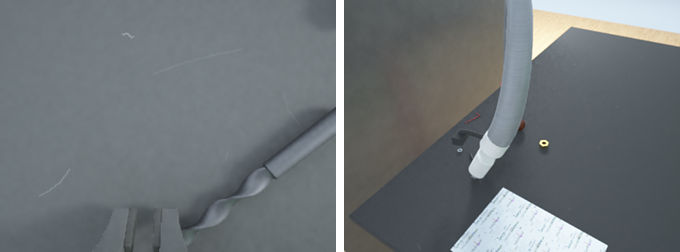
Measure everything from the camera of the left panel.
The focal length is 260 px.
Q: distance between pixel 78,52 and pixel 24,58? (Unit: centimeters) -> about 2.4 centimeters
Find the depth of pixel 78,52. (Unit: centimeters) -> about 10.7 centimeters
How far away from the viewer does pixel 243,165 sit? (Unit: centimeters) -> about 10.0 centimeters
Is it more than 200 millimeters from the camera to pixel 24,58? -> no
